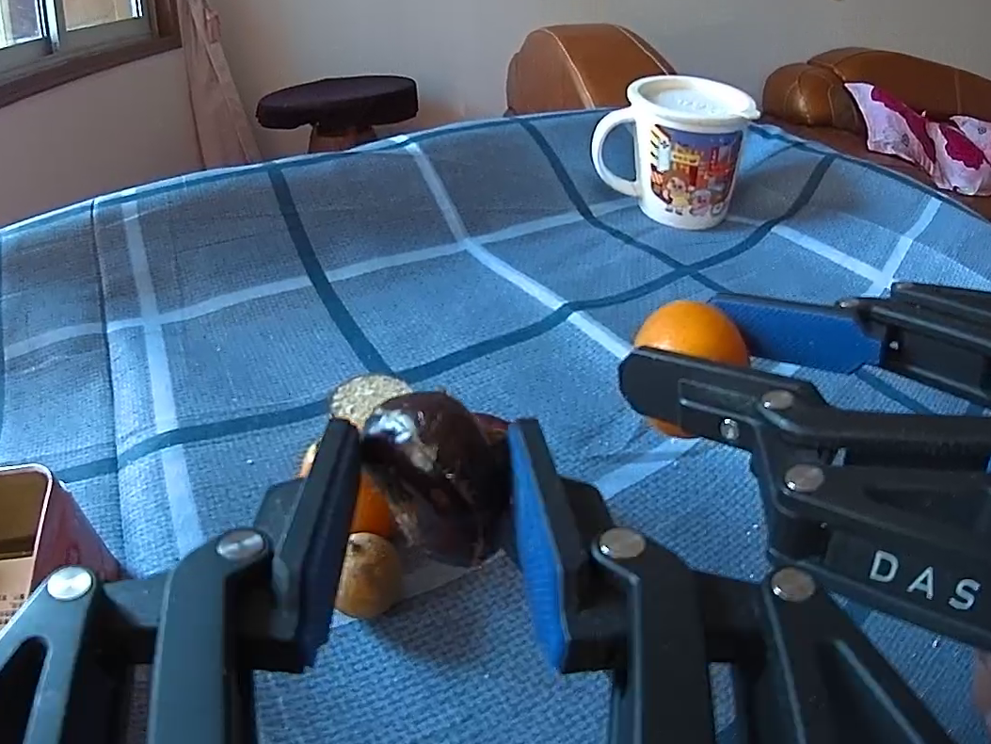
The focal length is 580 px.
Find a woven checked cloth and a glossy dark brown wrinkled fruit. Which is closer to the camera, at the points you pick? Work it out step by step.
Woven checked cloth: pixel (157, 344), depth: about 28.3 cm
Glossy dark brown wrinkled fruit: pixel (424, 450), depth: about 10.9 cm
Compare the depths: 10.9 < 28.3
Closer: glossy dark brown wrinkled fruit
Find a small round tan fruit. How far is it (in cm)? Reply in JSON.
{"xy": [372, 565], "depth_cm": 15.5}
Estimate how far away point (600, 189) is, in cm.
43.5
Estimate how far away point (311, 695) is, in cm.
13.3
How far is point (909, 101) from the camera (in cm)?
181.6
